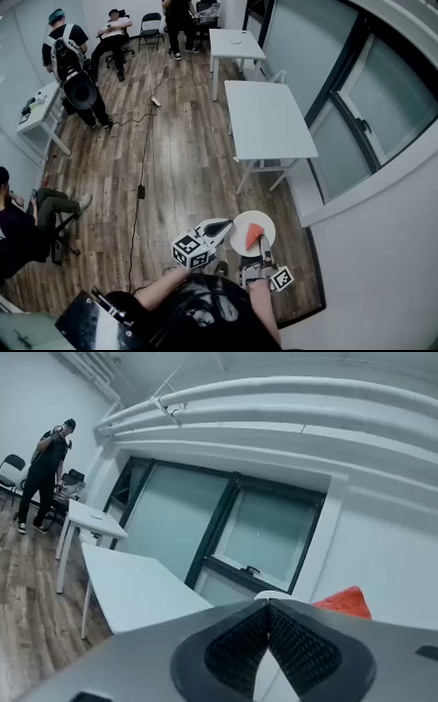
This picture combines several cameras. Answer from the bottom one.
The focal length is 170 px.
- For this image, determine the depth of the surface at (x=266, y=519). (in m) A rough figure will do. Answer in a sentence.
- From the look of it, the surface at (x=266, y=519) is 1.4 metres from the camera.
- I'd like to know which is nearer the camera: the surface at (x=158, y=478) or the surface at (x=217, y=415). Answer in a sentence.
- For the surface at (x=158, y=478) versus the surface at (x=217, y=415), closer to the camera is the surface at (x=217, y=415).
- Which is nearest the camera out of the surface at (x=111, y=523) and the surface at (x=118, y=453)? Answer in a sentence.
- Weighing the surface at (x=111, y=523) against the surface at (x=118, y=453) for camera distance, the nearer is the surface at (x=111, y=523).
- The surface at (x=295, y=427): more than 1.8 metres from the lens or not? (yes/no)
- no
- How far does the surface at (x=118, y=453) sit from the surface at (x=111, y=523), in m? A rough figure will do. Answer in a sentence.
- The distance of the surface at (x=111, y=523) from the surface at (x=118, y=453) is about 1.8 metres.
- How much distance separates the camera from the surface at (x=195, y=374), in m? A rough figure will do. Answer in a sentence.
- From the lens, the surface at (x=195, y=374) is about 2.0 metres away.
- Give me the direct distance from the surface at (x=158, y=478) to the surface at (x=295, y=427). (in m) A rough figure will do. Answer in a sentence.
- The estimated distance from the surface at (x=295, y=427) to the surface at (x=158, y=478) is 2.0 metres.
